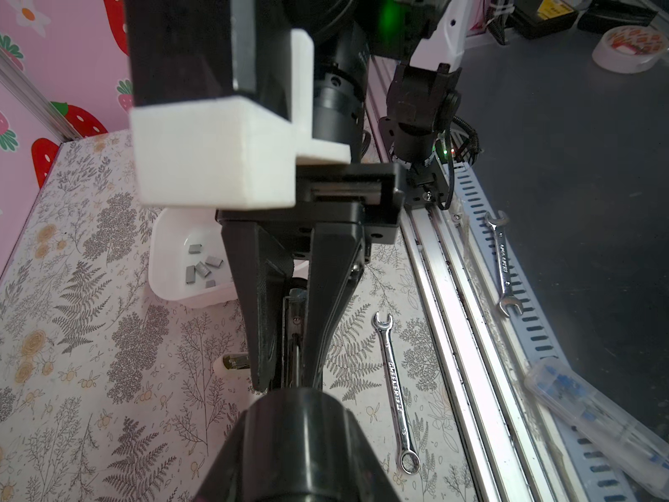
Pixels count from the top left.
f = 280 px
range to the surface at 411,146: 0.456 meters
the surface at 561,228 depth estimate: 0.434 meters
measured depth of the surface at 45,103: 0.588 meters
